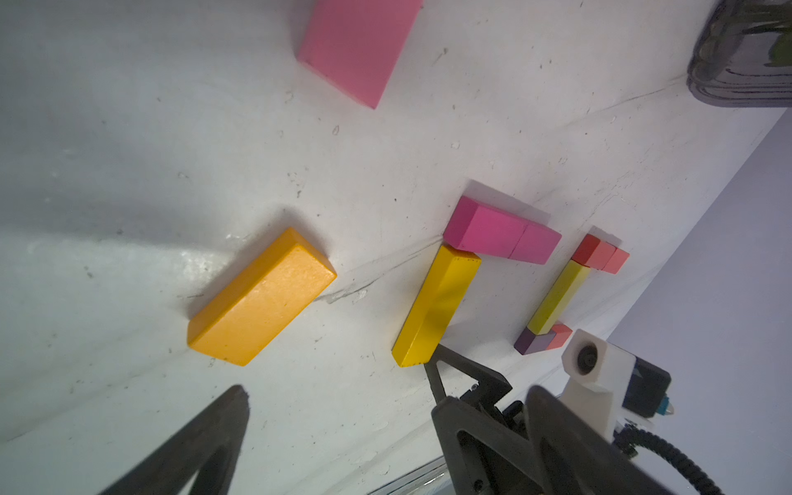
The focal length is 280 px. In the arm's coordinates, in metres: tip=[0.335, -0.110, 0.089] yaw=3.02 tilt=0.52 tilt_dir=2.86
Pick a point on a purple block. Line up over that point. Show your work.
Purple block: at (533, 341)
Going straight down, the gripper lands at: (324, 281)
Error right in the picture ≈ 0.226 m
Error up in the picture ≈ -0.167 m
Picture right, in the arm's axes = (cos(yaw), sin(yaw)) = (cos(3.02), sin(3.02)) = (-0.993, 0.121)
Picture up, in the arm's axes = (-sin(yaw), cos(yaw)) = (-0.121, -0.993)
Move = error right · picture right + error up · picture up = 0.226 · (-0.993, 0.121) + (-0.167) · (-0.121, -0.993) = (-0.204, 0.193) m
New position = tip + move = (0.335, -0.110) + (-0.204, 0.193) = (0.131, 0.083) m
Length of the move = √((-0.204)² + 0.193²) = 0.281 m
Lined up already (within 0.02 m)? 0.281 ≥ 0.02, so no
